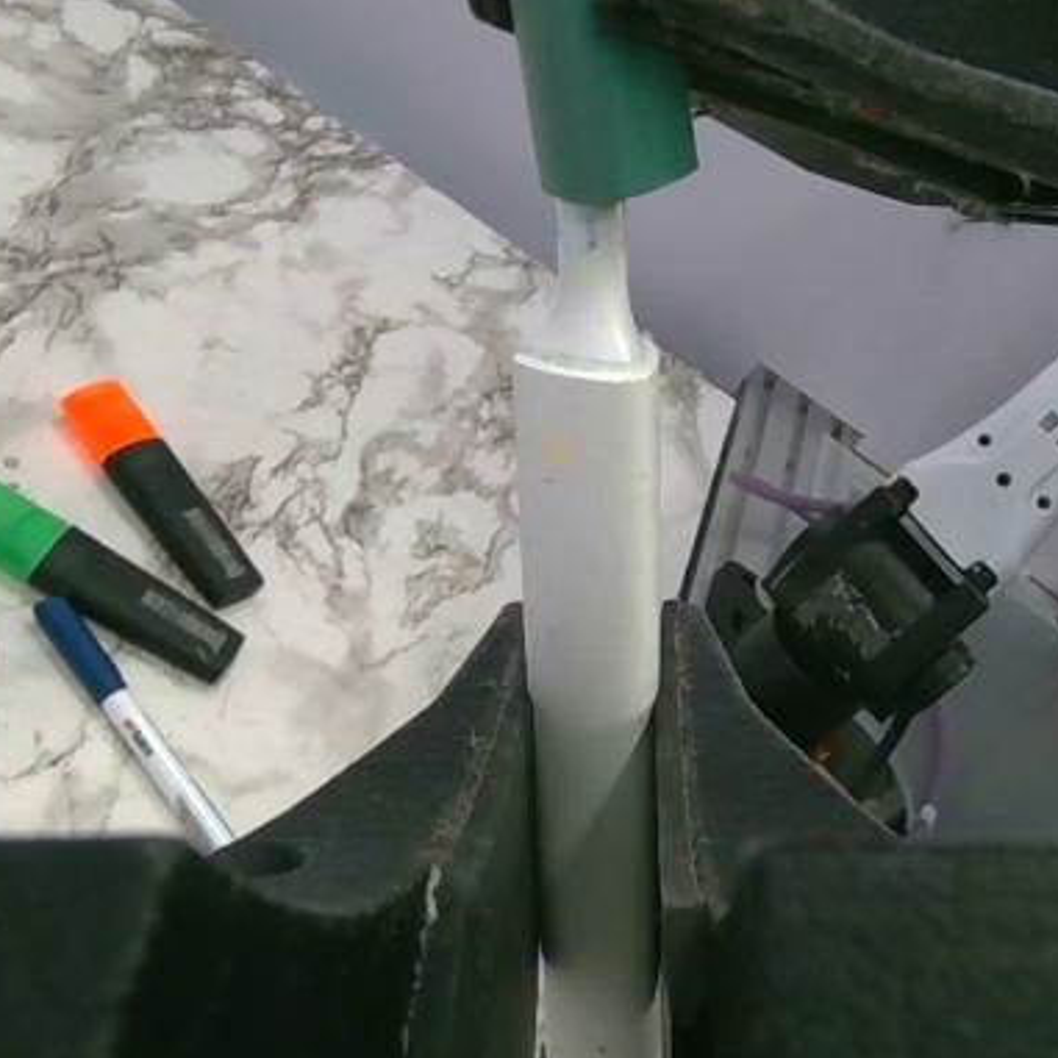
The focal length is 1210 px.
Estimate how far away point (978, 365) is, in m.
0.801
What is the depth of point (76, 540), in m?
0.424
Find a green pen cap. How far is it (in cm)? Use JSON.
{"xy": [1, 526], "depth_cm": 41.3}
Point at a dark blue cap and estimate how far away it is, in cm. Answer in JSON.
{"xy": [68, 631], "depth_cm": 40.6}
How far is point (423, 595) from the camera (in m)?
0.526
